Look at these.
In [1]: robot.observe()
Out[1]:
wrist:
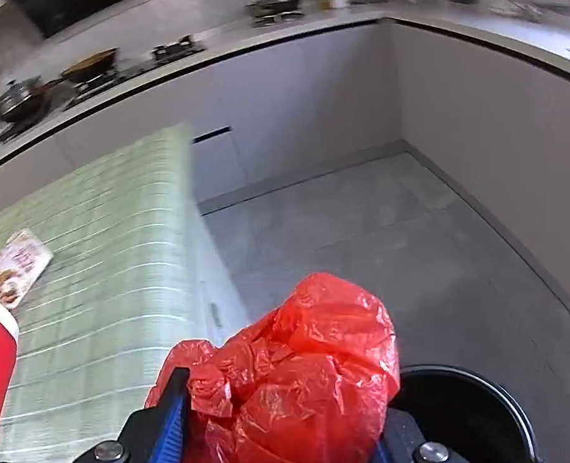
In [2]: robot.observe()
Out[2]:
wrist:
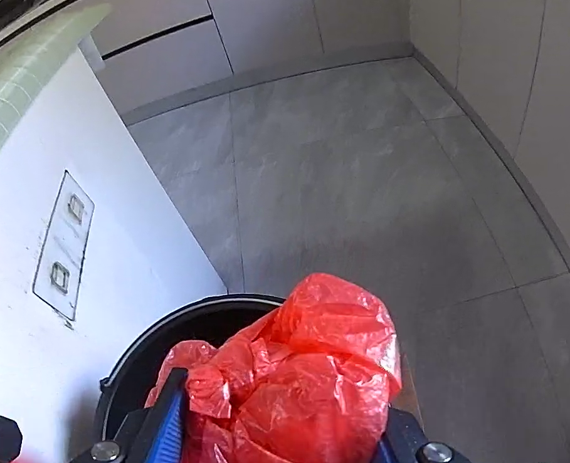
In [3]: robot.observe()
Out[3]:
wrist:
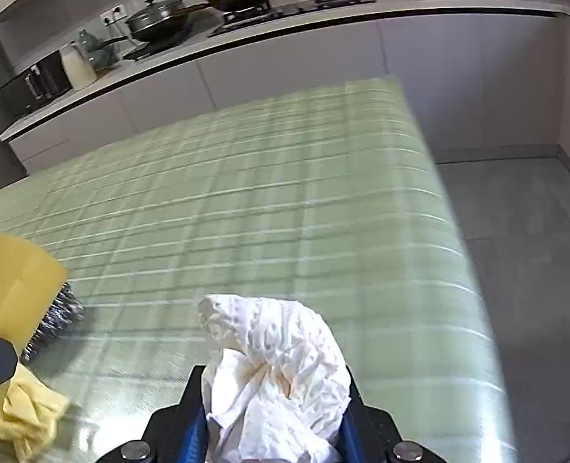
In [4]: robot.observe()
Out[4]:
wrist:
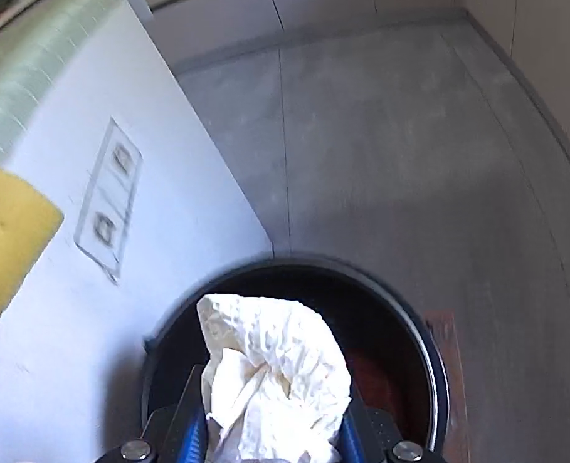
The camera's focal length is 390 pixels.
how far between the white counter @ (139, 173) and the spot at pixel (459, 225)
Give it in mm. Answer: 863 mm
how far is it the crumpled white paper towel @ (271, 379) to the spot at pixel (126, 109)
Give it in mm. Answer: 501 mm
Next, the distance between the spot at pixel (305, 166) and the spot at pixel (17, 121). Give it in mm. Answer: 1065 mm
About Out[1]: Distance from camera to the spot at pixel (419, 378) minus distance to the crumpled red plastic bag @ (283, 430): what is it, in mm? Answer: 332 mm
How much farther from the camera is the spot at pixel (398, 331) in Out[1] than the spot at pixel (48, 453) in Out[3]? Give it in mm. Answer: 1025 mm
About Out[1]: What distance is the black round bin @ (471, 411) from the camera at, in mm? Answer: 409 mm
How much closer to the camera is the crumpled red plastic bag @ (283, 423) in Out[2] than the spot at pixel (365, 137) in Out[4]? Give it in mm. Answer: 1199 mm
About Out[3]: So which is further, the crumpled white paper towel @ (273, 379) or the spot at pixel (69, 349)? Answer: the spot at pixel (69, 349)
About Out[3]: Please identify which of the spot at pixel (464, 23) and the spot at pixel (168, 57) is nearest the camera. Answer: the spot at pixel (464, 23)
